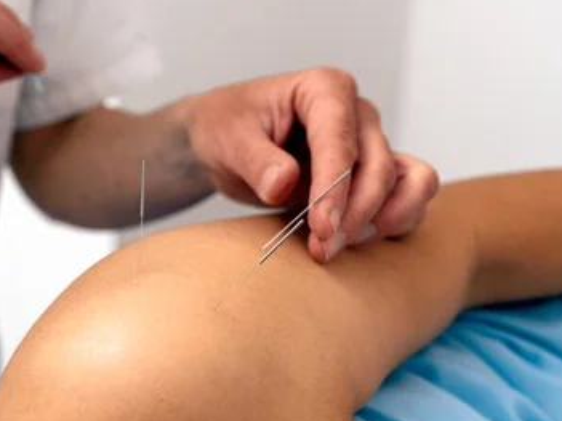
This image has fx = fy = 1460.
From where this photo was taken, how far away is the acupuncture needle at x=282, y=237 (centimeters)?
I'd say 60.0 cm.
What does the acupuncture needle at x=282, y=237 measure lengthwise (centimeters)?
Roughly 8.0 cm at its longest.
